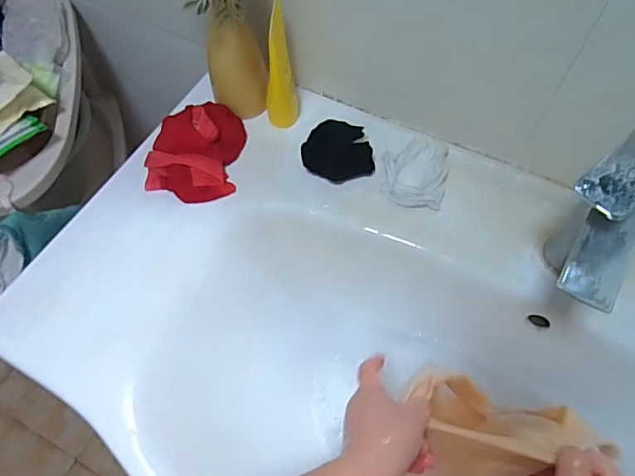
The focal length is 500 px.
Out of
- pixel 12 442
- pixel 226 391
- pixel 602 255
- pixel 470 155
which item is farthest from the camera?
pixel 12 442

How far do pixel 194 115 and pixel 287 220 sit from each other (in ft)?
0.530

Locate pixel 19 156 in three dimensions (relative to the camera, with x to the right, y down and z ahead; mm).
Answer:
(-352, -96, 592)

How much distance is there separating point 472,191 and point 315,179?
0.184 meters

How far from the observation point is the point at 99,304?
517 millimetres

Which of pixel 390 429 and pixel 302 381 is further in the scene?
pixel 302 381

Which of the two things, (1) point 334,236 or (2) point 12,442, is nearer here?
(1) point 334,236

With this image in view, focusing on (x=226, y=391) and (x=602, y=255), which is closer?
(x=602, y=255)

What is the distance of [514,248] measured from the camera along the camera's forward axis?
55.4 cm

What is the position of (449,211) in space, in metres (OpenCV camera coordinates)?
(0.154, -0.031, 0.584)

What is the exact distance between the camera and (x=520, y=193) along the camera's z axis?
572 mm

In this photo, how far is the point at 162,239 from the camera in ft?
1.823

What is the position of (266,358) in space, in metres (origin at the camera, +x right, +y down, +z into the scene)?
(-0.057, 0.135, 0.560)

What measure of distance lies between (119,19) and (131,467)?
67.6 cm

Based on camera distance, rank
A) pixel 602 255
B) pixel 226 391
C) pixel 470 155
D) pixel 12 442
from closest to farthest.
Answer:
1. pixel 602 255
2. pixel 226 391
3. pixel 470 155
4. pixel 12 442

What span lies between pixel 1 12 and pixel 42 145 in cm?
25.8

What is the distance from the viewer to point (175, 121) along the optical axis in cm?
58.4

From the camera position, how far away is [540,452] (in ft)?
1.284

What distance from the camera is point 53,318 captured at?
1.642 ft

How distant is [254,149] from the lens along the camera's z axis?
0.614 metres

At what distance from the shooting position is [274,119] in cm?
61.8

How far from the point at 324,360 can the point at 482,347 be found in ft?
0.601

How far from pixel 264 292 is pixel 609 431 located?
406 mm
